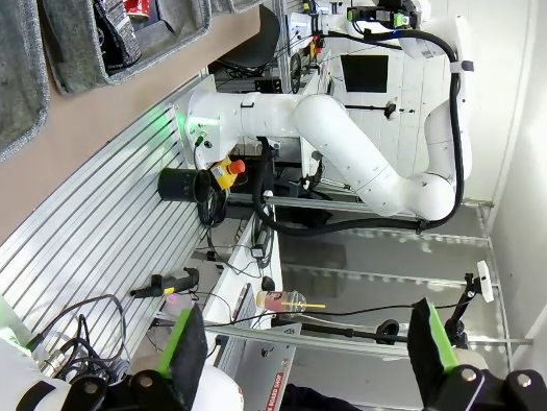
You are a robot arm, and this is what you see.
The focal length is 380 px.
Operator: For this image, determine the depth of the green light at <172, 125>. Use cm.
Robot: 88.9
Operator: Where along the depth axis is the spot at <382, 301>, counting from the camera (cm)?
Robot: 308.2
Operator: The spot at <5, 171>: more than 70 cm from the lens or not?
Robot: no
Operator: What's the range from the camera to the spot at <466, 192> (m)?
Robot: 3.643
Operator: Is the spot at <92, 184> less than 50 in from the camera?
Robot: yes
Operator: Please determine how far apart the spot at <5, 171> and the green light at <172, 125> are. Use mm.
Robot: 593
